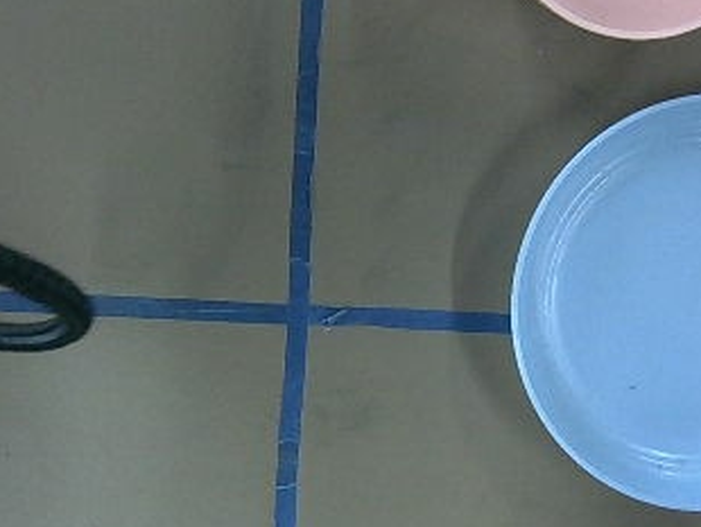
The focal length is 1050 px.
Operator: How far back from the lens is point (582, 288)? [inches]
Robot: 20.1 inches from the camera.
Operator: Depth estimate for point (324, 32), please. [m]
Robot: It's about 0.498 meters away.
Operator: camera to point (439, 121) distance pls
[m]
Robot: Somewhere near 0.504 meters.
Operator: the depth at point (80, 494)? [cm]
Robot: Approximately 50.9 centimeters.
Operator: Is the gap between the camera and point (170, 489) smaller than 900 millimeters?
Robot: Yep.
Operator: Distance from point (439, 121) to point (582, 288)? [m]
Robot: I'd say 0.107 meters.
